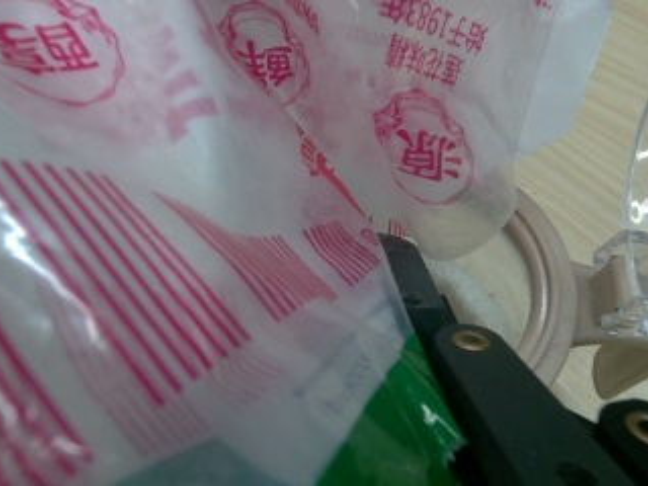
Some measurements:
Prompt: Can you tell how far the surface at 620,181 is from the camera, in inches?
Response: ~8.4 inches

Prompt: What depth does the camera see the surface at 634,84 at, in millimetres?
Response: ~240 millimetres

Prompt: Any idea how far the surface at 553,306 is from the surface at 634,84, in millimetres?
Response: ~225 millimetres

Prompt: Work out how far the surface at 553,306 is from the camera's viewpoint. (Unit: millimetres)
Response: ~86 millimetres

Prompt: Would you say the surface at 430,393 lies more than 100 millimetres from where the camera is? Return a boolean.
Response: false

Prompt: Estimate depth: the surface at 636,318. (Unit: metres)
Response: ~0.094 metres

